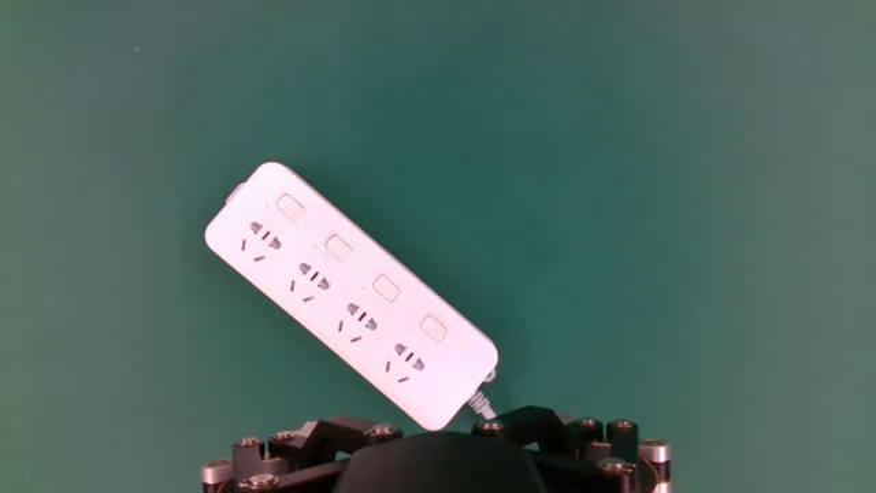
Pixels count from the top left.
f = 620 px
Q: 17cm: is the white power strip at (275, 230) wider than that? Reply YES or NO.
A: NO
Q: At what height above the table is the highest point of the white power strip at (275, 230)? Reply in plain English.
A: It reaches 3.1cm.
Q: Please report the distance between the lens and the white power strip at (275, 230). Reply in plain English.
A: Its depth is about 42.0cm.
